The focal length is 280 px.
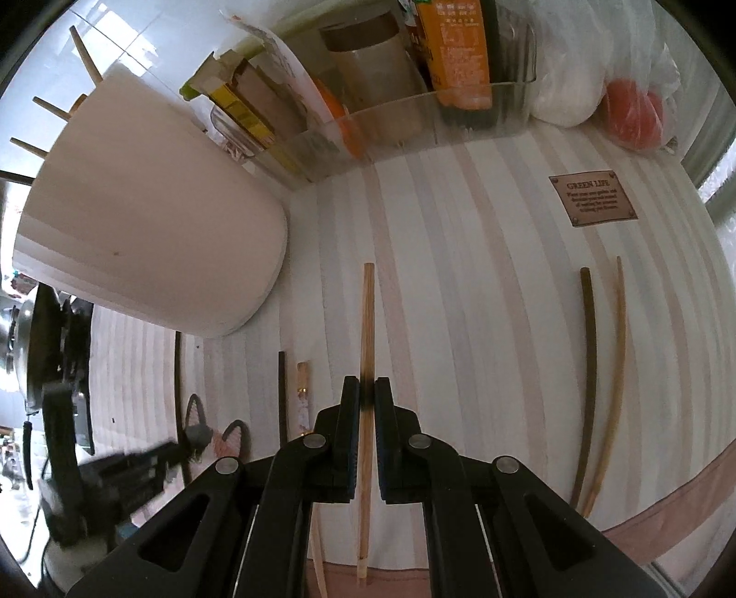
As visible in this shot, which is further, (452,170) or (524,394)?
(452,170)

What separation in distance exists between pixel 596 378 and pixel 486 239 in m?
0.122

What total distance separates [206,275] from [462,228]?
177 mm

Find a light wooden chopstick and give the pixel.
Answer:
(368, 313)

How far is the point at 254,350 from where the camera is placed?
220 millimetres

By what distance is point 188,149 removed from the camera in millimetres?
127

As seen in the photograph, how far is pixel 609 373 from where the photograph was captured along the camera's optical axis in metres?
0.135

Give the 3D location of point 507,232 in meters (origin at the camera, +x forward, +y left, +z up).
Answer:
(0.176, -0.096, 0.056)

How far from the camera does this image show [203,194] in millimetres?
142

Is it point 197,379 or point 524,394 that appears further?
point 197,379

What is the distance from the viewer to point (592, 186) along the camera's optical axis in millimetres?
159

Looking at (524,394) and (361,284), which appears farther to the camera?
(361,284)

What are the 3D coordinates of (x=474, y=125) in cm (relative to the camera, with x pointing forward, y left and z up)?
(19.1, -9.0, 15.8)

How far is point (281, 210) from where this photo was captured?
9.03 inches

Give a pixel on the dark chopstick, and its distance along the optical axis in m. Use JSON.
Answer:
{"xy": [177, 368], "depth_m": 0.251}

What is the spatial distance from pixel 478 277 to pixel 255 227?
15.9 cm

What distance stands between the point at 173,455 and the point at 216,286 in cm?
18.3

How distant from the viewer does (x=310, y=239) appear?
0.225 meters

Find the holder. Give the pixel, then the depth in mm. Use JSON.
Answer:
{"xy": [152, 220], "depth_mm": 116}

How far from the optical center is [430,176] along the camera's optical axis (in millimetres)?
204
